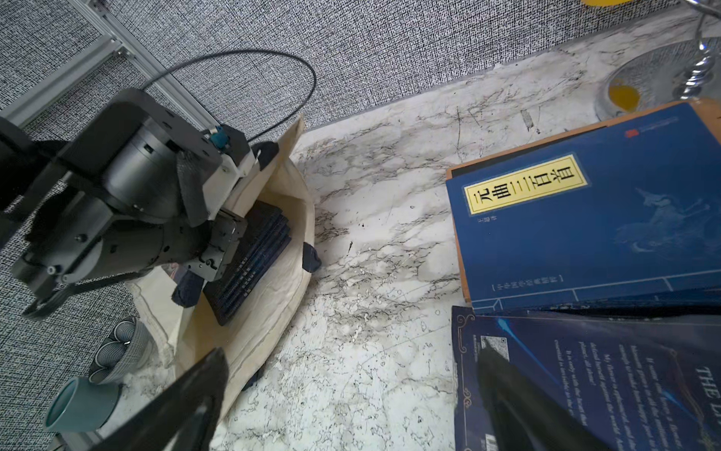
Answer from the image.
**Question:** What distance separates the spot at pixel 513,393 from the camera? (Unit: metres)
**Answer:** about 0.081 m

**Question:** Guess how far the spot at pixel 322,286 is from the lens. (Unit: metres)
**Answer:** about 0.411 m

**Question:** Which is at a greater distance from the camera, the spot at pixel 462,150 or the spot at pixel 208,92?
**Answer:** the spot at pixel 208,92

